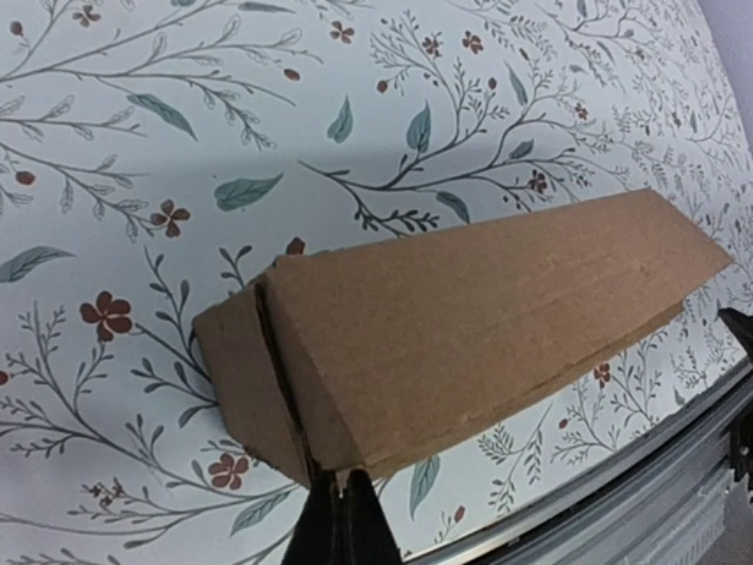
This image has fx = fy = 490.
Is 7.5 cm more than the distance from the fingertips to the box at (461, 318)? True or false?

True.

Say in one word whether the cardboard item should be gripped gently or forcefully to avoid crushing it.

Gently

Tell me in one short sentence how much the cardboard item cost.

I can't tell its price from the photo.

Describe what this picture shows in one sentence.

A brown cardboard box lies on a white surface patterned with leaves, branches and reddish flowers, with dark gripper tips at the bottom edge and a grey metallic-looking structure at the lower right.

